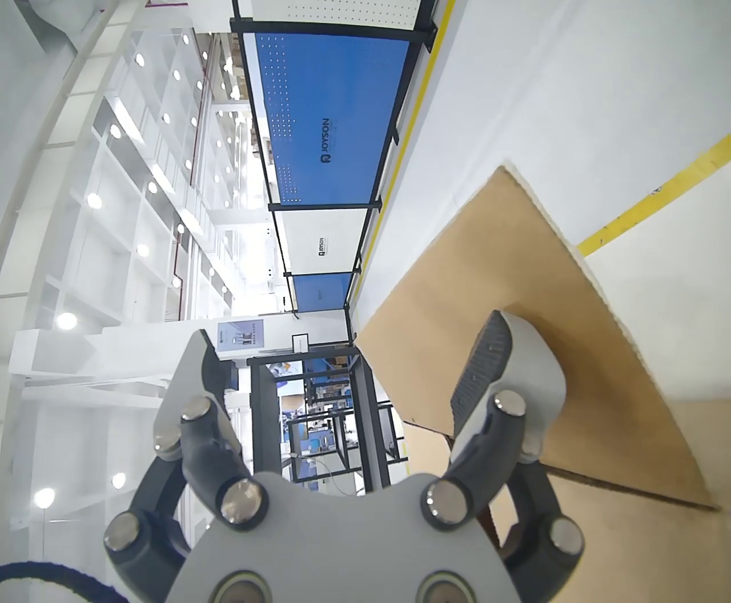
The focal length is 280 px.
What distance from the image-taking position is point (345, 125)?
6.484 feet

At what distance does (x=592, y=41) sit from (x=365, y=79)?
136.6 centimetres

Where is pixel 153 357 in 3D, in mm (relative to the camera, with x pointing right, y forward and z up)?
(-2571, 3420, -677)

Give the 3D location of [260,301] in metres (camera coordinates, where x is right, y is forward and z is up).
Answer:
(-1.909, 5.389, 0.022)

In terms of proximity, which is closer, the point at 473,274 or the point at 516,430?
the point at 516,430

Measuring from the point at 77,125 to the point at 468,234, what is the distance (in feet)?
14.169

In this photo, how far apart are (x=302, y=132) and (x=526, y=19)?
5.006 ft

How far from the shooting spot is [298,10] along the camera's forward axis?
1306mm

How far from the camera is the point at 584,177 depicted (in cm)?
81.9

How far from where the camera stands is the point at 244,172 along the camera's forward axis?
5.553 metres

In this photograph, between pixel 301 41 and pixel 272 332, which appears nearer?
pixel 301 41

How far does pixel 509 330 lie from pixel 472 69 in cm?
169.7

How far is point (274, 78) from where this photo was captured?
1.643m

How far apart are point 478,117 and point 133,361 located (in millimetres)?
4270

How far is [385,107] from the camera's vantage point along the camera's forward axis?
6.199 feet

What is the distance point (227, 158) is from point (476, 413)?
6.775 m

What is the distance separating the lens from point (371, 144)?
2167 mm

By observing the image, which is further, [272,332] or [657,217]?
[272,332]

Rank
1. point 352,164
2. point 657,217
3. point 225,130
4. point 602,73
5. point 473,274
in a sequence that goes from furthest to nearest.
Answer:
point 225,130, point 352,164, point 602,73, point 657,217, point 473,274

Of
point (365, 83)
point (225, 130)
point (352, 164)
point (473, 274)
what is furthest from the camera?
point (225, 130)

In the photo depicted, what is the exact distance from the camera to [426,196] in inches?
72.42

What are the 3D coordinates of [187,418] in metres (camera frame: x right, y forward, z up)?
(-0.046, 0.074, -0.031)

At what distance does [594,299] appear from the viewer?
81 mm
